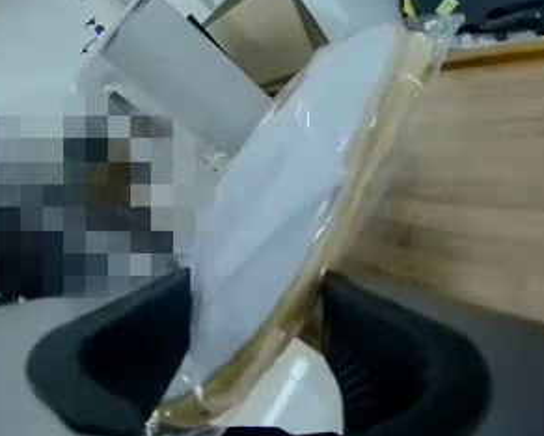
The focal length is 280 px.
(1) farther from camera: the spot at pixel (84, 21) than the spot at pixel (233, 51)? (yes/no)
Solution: yes
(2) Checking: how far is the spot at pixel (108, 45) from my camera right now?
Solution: approximately 24.0 cm
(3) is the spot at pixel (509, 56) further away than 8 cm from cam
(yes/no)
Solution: yes
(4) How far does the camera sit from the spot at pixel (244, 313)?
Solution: approximately 9.3 cm
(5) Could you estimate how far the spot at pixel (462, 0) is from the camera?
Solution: approximately 43.3 cm
